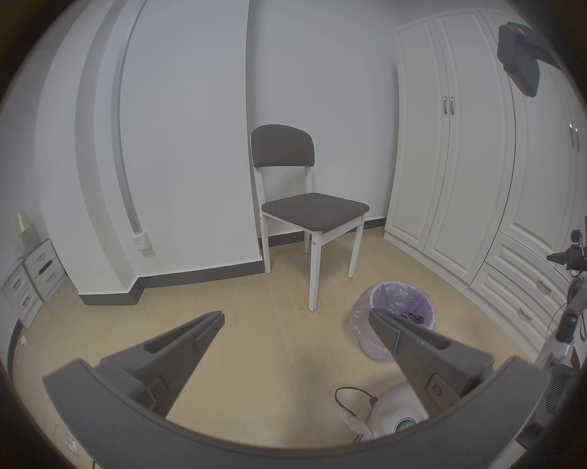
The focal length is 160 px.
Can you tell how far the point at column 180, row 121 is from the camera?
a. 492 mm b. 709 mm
a. 492 mm
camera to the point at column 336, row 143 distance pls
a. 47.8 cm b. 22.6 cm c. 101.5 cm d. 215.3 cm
c. 101.5 cm
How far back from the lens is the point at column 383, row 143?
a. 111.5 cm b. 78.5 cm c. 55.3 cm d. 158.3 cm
a. 111.5 cm
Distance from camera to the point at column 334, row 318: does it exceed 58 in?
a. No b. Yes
a. No
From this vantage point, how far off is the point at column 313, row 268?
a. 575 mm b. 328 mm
a. 575 mm
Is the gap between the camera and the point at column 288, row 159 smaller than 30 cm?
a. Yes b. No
b. No
